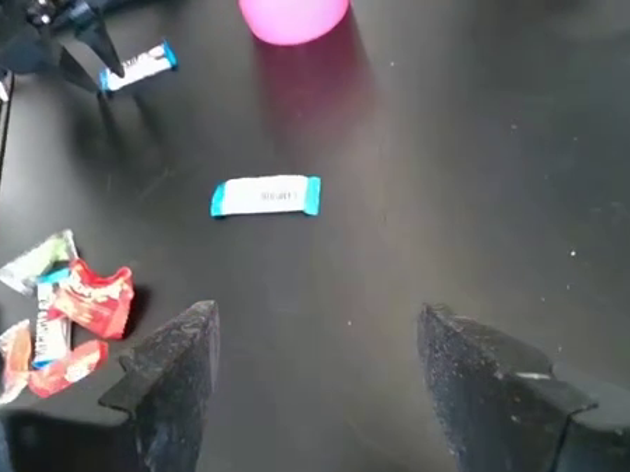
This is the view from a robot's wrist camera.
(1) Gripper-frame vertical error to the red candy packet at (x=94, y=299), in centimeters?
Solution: Go 11.2 cm down.
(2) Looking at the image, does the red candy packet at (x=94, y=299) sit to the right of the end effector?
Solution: no
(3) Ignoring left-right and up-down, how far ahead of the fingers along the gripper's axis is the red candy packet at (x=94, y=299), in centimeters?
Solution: 23.5 cm in the pointing direction.
